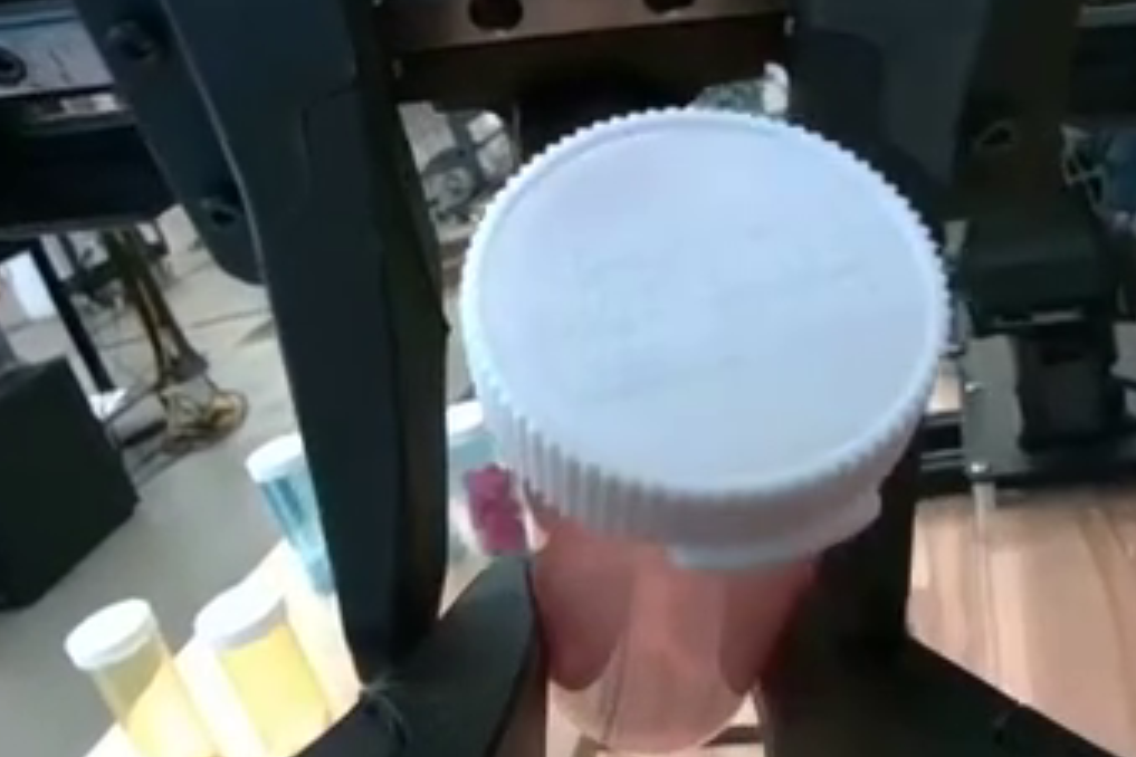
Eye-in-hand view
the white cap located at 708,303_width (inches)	1.0
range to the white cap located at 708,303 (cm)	5.9
